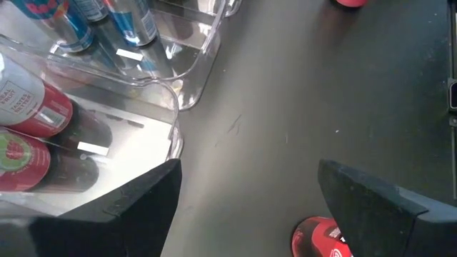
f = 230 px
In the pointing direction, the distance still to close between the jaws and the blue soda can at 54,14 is 20.1 centimetres.
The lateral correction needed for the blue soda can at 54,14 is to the left.
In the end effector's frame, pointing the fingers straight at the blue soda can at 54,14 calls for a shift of 21.7 centimetres to the left and 9.2 centimetres up.
